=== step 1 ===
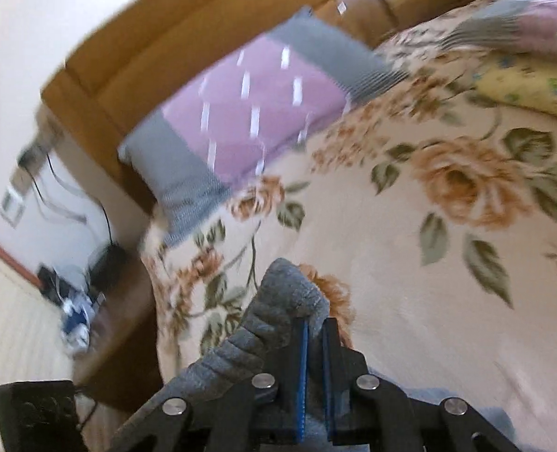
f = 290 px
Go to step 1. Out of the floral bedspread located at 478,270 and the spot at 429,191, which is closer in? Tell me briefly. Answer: The closer one is the floral bedspread located at 478,270.
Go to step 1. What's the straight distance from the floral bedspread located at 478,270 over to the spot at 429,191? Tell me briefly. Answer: That's roughly 12.5 cm.
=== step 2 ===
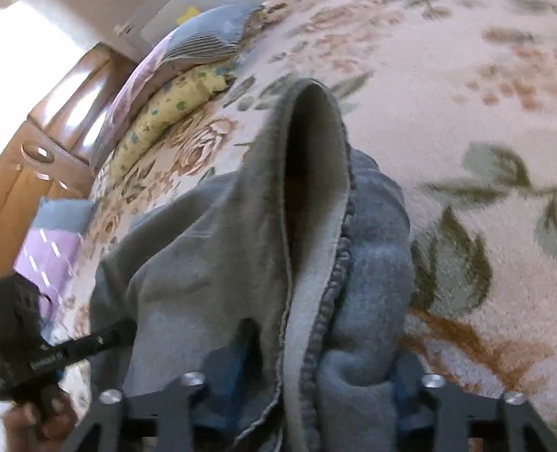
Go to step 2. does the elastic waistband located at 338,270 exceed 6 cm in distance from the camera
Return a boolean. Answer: true
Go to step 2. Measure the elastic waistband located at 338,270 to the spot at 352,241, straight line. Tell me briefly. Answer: Around 1.4 cm, point to point.
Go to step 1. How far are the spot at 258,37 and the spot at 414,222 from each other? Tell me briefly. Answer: It comes to 61.7 cm.
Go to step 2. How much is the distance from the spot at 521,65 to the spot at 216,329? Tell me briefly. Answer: roughly 28.2 cm
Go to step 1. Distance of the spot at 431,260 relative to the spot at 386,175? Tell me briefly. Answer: About 15.8 cm.
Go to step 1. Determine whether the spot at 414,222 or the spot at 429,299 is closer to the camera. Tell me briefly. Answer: The spot at 429,299 is in front.
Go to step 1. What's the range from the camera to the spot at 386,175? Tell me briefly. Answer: Depth: 37.4 cm.
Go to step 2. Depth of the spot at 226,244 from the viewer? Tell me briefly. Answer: Looks like 13.3 cm.
